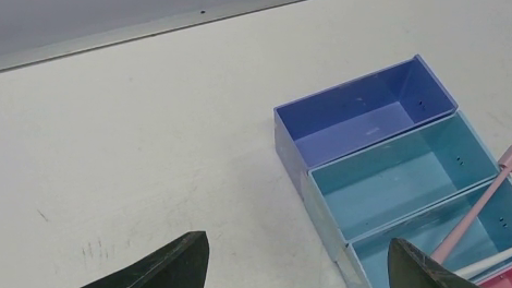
The purple-blue bin near column 320, row 128 sits 339 millimetres from the gripper's fingertips.
